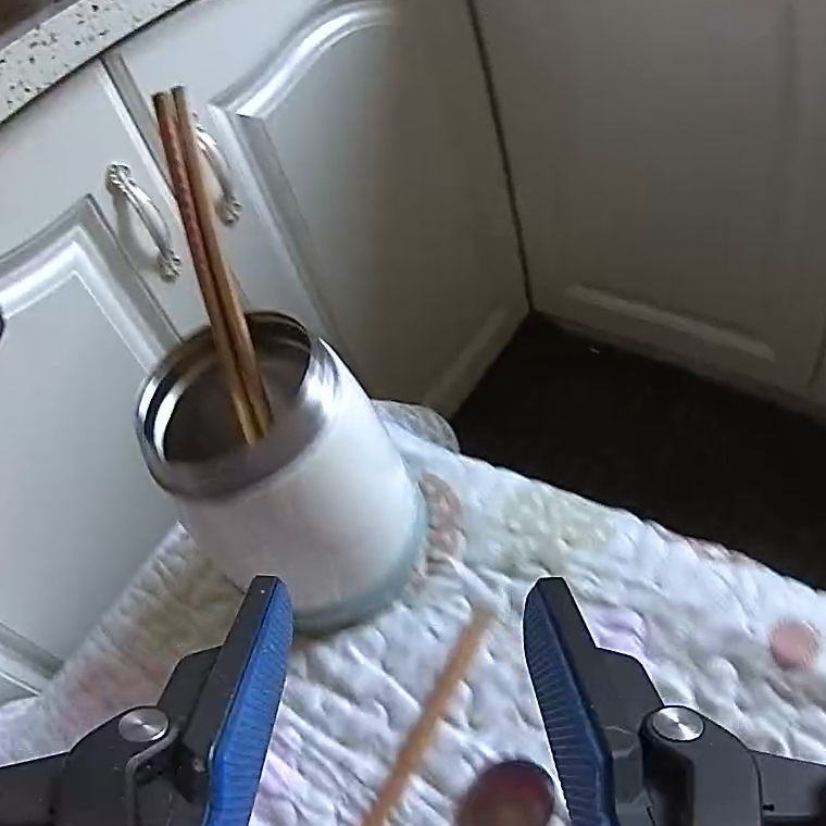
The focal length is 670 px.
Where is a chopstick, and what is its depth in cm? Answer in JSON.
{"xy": [403, 776], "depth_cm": 26.0}
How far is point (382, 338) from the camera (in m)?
0.78
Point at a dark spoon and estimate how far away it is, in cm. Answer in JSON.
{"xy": [507, 798], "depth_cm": 23.4}
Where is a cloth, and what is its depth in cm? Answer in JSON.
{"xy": [773, 635], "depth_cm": 24.8}
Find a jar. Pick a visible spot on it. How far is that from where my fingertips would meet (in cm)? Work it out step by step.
Where the fingertips would meet: pixel (401, 611), depth ≈ 12.9 cm
Jar: pixel (305, 483), depth ≈ 24.6 cm
Forward = object depth − fingertip depth = 24.6 − 12.9 = 11.7 cm
Right of the fingertips ≈ -3.4 cm
Down from the fingertips ≈ -1.6 cm
Straight-line distance = √(forward² + right² + down²) = √(11.7² + (-3.4)² + (-1.6)²) = 12.3 cm
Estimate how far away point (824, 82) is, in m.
0.49
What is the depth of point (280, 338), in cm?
27.3
